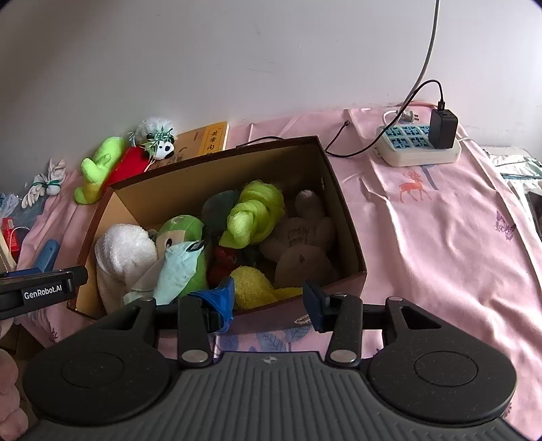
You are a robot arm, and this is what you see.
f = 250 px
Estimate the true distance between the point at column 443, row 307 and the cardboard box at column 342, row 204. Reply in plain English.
The distance is about 18.1 cm.
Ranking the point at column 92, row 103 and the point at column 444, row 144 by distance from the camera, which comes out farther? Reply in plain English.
That would be the point at column 92, row 103.
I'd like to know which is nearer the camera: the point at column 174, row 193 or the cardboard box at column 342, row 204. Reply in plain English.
The cardboard box at column 342, row 204 is closer to the camera.
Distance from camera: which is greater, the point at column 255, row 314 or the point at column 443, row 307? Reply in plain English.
The point at column 443, row 307, it's more distant.
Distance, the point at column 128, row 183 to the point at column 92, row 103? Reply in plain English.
approx 36.8 cm
